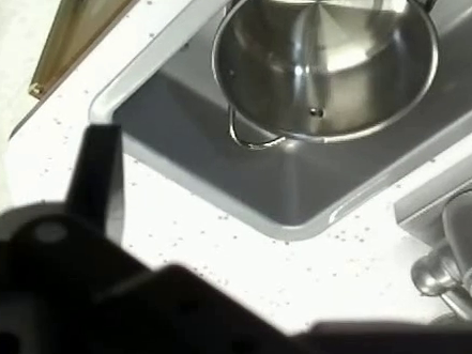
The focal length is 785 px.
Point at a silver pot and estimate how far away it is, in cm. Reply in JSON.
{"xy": [325, 55], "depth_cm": 52.6}
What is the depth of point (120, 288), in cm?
9.4
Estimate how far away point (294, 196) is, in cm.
55.6
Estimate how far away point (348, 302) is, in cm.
61.7
